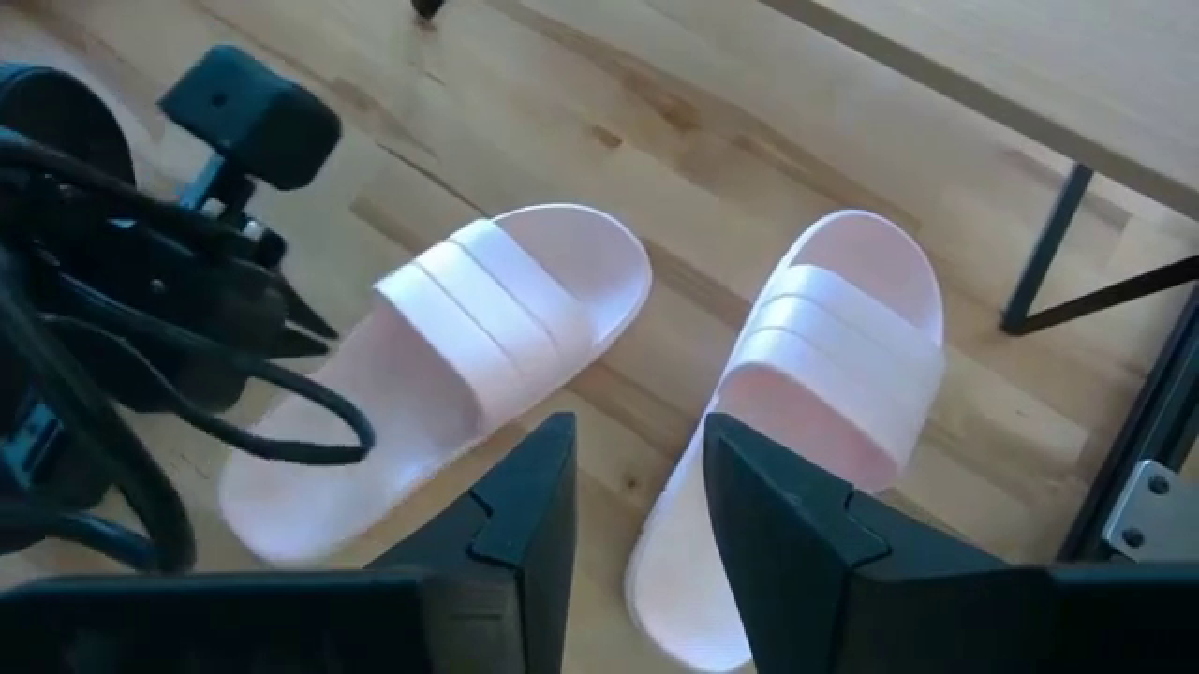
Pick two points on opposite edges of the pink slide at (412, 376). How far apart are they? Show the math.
True span ≈ 26.9 cm
Edge pixels: (224, 515), (621, 223)
Span in pixels = sqrt((621 - 224)^2 + (515 - 223)^2) = 493 px
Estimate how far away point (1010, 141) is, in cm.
37.2
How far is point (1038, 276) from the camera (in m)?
0.354
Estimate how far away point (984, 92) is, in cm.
21.9
